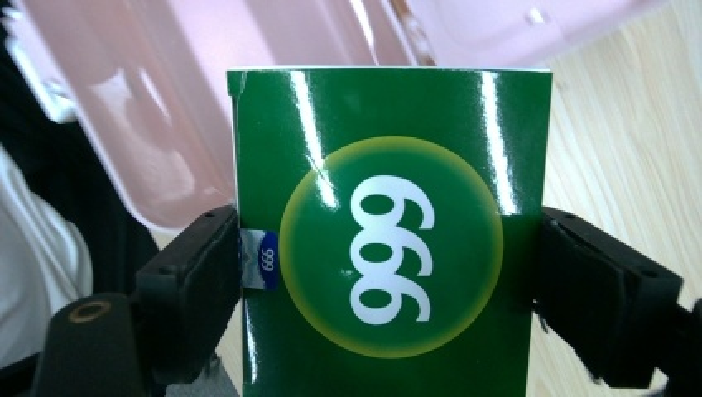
can see the yellow-ringed disc ... yes
